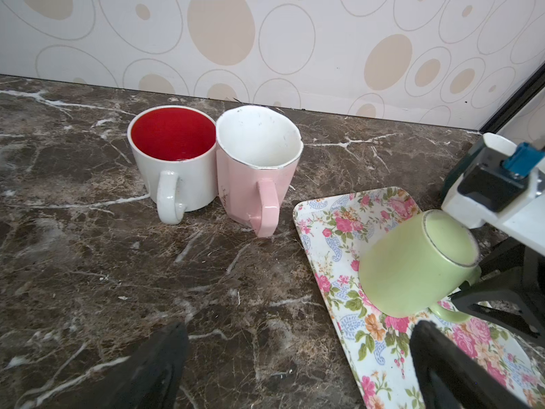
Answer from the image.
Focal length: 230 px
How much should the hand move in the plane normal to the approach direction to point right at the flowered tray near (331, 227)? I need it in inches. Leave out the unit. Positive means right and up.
1.8, -3.2
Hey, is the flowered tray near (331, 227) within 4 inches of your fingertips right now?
Nope.
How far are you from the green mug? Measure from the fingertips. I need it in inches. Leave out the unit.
6.3
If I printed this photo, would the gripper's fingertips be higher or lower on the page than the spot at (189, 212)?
Lower.
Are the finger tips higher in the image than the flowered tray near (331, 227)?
Nope.
